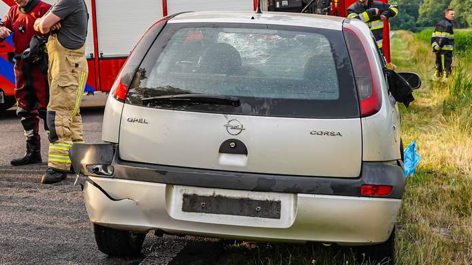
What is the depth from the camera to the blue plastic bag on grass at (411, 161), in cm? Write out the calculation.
Opposite edges: (411, 142), (412, 175)
Physical size across the line of sight ≈ 22.7 cm
Size in the image = sqrt((412 - 411)^2 + (175 - 142)^2) = 33 px
Focal length ≈ 690 px
Distance from the camera = focal length * physical size / size in the image = 690 * 22.7 / 33 = 474.6 cm
